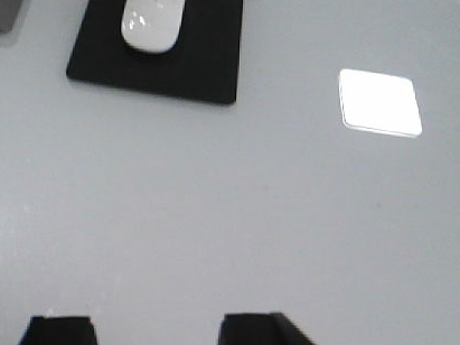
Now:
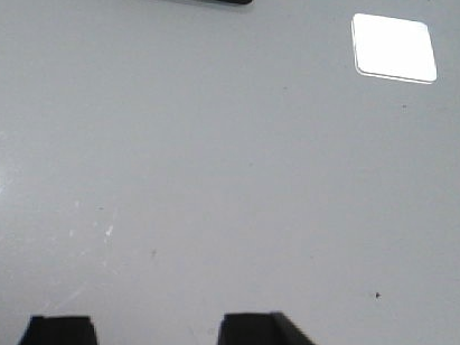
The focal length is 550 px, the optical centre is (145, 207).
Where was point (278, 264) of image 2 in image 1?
out of view
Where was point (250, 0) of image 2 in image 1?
[234, 100]
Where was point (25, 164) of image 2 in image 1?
[16, 266]
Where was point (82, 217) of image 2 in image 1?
hidden
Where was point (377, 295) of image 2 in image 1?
out of view
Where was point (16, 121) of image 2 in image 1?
[9, 222]
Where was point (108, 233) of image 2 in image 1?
hidden
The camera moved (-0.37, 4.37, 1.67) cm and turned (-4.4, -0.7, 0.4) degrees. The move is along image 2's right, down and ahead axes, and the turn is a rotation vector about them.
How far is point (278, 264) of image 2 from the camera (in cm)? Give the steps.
In image 1: out of view, so can't triangulate
Depth by eye ~ 37.2 cm
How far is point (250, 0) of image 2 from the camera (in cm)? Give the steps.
In image 1: (234, 100)
Lens distortion: small
Corrected for the turn = (234, 100) rotated by (4.4, 0.7, -0.4) degrees = (242, 54)
Disparity in y = 54 - 0 = 54 px
Pixels from centre = 54 - 207 = -153 px
Depth = (focal length * move down - pixels from centre * move ahead) / disparity = (550 * 4.37 - (-153) * 1.67) / 54 = (2403.5 - (-255.51)) / 54 = 2659.01 / 54 = 49.2 cm
